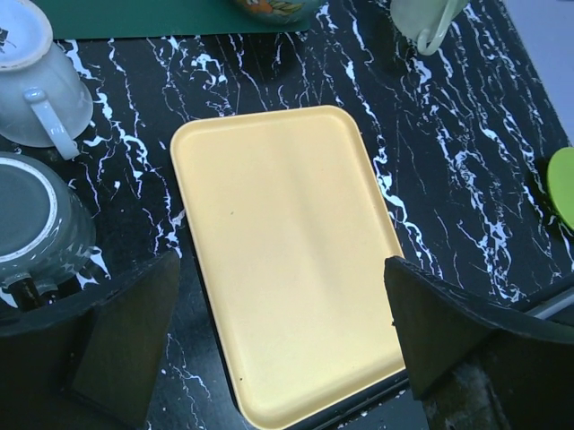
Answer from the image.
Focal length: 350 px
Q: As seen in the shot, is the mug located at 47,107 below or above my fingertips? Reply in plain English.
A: The mug located at 47,107 appears above the fingertips in the shot.
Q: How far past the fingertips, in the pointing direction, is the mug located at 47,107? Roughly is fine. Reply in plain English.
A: The fingertips would draw even with the mug located at 47,107 after a forward move of 6 inches.
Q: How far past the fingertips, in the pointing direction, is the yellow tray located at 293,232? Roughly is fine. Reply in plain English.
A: The fingertips would draw even with the yellow tray located at 293,232 after a forward move of 6 inches.
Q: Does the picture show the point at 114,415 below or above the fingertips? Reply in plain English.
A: In the picture, the point at 114,415 is below the fingertips.
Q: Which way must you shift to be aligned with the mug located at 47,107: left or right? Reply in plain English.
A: In the photo, the mug located at 47,107 is found to the left of the gripper.
